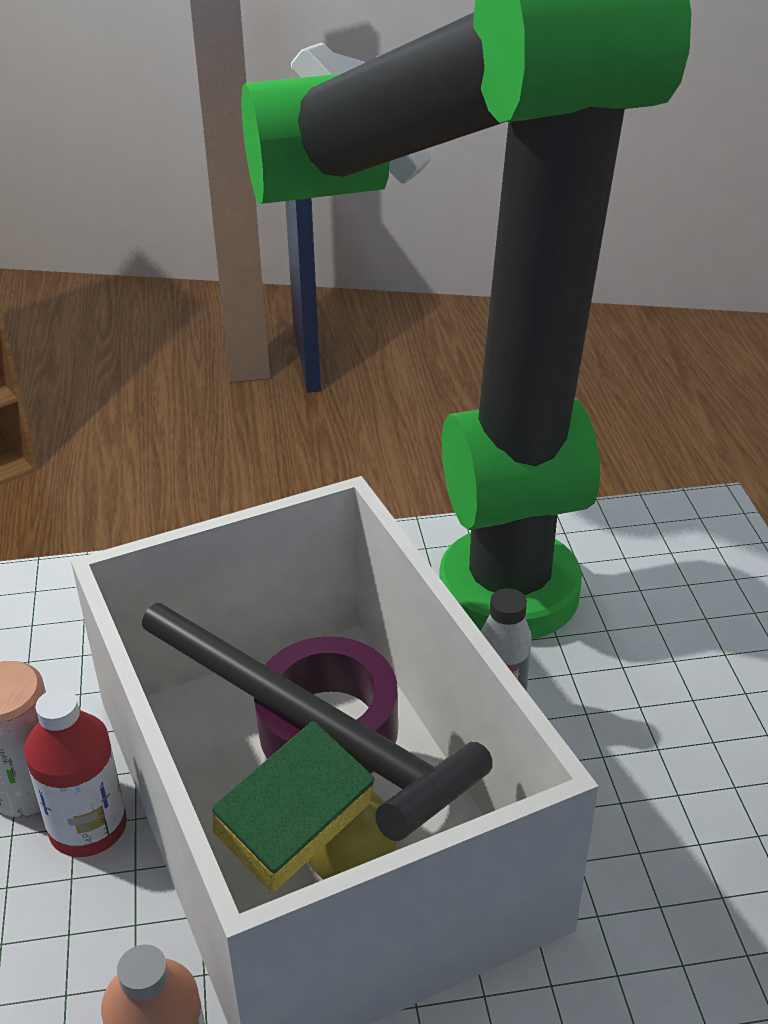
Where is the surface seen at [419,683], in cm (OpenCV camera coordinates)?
(3.1, 14.8, 104.9)

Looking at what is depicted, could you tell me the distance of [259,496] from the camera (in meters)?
2.877

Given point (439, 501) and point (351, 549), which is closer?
point (351, 549)

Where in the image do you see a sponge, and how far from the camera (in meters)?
(292, 805), 0.829 meters

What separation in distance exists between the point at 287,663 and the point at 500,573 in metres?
0.263

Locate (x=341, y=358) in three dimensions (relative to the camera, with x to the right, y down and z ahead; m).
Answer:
(-0.117, -0.423, 3.359)

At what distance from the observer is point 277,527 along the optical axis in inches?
41.41

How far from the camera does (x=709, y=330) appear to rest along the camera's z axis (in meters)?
3.459

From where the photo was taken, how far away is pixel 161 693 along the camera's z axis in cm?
110.1

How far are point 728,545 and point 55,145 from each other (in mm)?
2822

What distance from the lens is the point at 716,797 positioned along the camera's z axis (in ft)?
3.309

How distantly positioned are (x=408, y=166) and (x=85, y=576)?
20.67 inches

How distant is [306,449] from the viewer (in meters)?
3.024

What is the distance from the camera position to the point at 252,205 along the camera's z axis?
296.4cm

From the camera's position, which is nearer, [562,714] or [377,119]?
[377,119]

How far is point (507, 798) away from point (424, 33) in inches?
105.50

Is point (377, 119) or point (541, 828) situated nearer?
point (541, 828)

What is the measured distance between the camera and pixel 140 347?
341.4 centimetres
